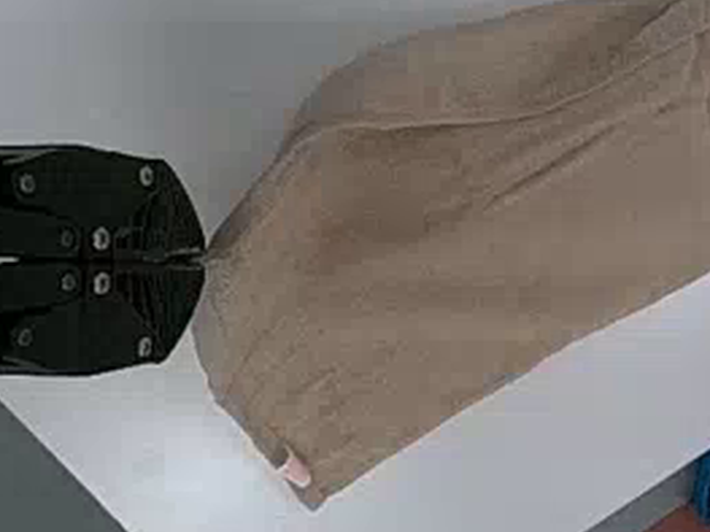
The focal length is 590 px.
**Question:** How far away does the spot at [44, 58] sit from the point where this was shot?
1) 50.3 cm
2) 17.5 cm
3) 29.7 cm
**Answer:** 3)

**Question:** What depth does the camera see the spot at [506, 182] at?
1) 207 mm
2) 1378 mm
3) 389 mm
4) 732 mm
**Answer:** 3)

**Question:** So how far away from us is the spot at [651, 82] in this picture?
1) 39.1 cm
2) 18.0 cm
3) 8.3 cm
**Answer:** 1)

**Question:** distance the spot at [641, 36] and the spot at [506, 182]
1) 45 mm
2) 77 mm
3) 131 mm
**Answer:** 3)

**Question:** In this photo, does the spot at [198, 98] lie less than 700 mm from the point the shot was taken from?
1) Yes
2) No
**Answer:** 1)

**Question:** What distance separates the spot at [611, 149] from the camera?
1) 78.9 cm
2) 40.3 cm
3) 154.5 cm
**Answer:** 2)

